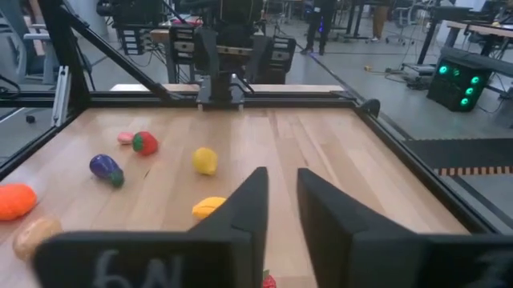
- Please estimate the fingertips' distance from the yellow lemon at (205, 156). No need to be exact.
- That's about 35 cm.
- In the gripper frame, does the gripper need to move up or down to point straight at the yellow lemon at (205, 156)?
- Go down.
